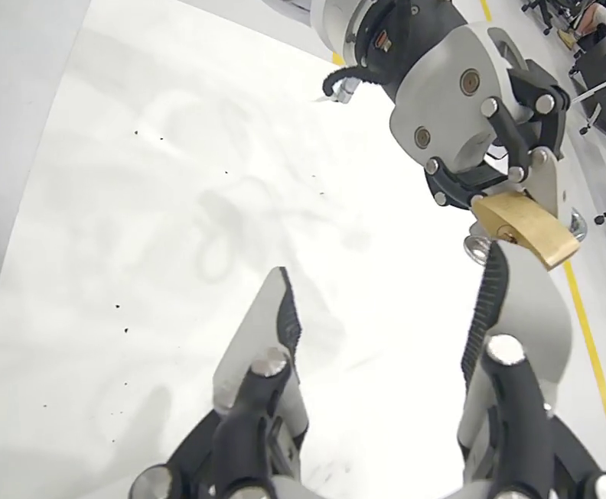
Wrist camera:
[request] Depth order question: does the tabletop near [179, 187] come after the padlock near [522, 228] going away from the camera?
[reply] Yes
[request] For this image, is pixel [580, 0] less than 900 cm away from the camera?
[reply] Yes
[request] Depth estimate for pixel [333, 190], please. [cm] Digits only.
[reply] 43.7
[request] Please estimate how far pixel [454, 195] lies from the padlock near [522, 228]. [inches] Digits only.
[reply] 1.8
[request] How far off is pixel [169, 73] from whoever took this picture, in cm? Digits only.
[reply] 42.4
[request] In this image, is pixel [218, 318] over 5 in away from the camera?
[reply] Yes
